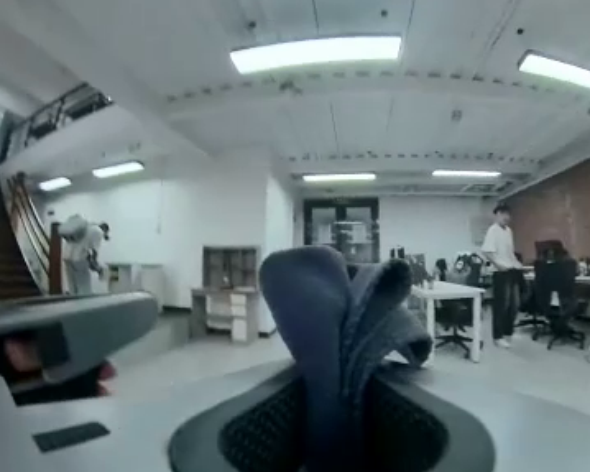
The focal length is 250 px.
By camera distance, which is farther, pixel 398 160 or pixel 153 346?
pixel 398 160

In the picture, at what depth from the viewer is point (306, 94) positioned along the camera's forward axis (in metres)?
2.254

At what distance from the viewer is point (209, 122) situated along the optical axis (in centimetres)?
318.3

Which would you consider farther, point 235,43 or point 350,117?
point 350,117

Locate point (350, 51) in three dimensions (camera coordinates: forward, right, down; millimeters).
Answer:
(1439, 343, -1274)

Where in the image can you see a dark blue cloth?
[332, 365]

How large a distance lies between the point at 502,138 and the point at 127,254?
6.541 meters

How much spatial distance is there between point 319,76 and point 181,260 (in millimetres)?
3262

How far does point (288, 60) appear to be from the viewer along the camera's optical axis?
1569 mm

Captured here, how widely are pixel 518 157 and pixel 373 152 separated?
2.728m

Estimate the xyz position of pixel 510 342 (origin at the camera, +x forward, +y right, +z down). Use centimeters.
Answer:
(212.3, 251.9, 130.7)

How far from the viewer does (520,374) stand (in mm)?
1464

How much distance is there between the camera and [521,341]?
209.6 centimetres

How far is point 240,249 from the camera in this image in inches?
139.04

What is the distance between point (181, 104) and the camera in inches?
104.18

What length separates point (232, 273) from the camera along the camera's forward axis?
351.6cm

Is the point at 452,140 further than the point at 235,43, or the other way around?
the point at 452,140

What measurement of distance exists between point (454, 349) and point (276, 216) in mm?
3192
